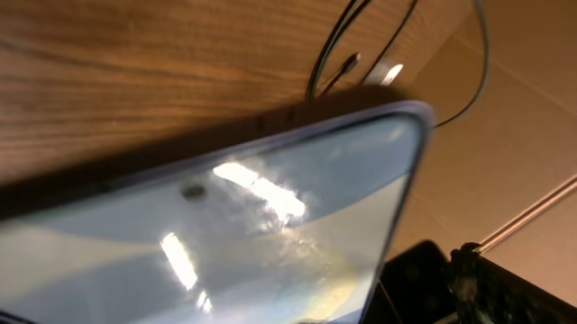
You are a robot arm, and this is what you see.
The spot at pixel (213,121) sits 22.9 cm from the camera.
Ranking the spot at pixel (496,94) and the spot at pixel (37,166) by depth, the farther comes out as the spot at pixel (496,94).
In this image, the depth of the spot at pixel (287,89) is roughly 28.0 cm.
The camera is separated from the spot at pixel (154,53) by 14.7 cm.
